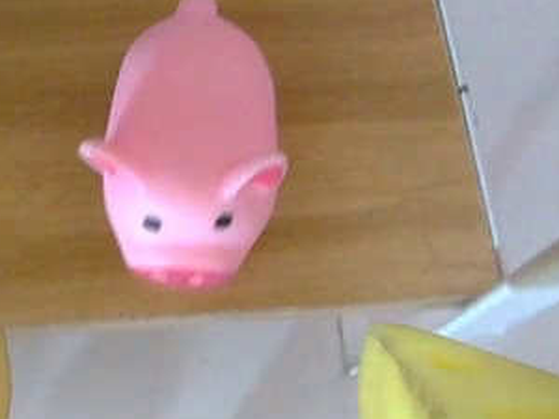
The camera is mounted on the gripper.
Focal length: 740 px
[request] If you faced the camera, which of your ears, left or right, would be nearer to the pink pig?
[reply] Right
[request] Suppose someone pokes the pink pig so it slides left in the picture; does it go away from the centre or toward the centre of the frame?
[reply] Away from the centre
